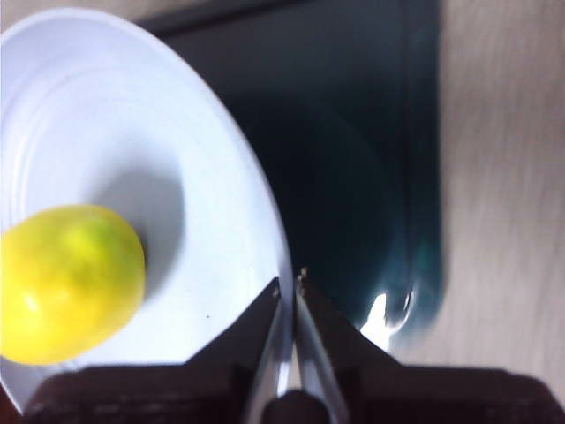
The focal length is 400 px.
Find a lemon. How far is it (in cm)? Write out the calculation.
Location: (73, 274)
Edges: (72, 206), (72, 356)
Size in pixels = 356 − 206 = 150 px
True size ≈ 6.1 cm
Depth = focal length × true size ÷ size in pixels = 400 × 6.1 ÷ 150 = 16.3 cm
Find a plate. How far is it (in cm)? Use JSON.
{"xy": [112, 124], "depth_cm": 16.9}
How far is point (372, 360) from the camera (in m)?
0.081
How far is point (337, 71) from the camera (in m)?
0.178
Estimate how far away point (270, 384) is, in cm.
9.8
